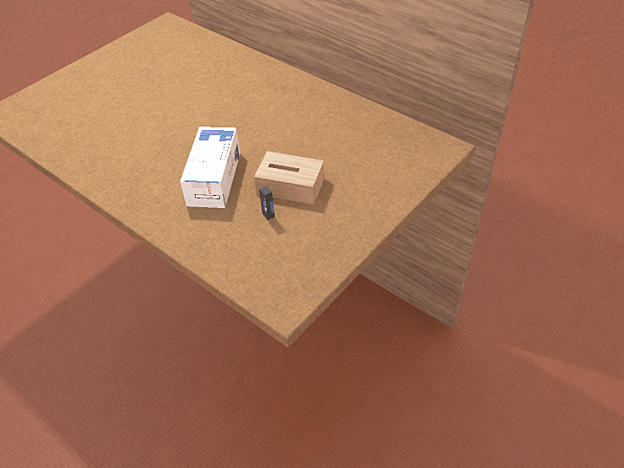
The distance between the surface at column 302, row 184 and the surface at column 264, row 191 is 80 mm.
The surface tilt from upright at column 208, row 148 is 90 degrees.
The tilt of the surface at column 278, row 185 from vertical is 1 degree.
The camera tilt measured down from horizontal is 48 degrees.
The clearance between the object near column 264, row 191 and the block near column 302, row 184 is 37 mm.
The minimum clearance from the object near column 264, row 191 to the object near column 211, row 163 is 75 mm.
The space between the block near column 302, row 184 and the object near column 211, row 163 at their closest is 54 mm.
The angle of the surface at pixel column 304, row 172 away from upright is 90 degrees.
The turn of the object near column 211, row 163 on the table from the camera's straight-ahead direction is 8 degrees.
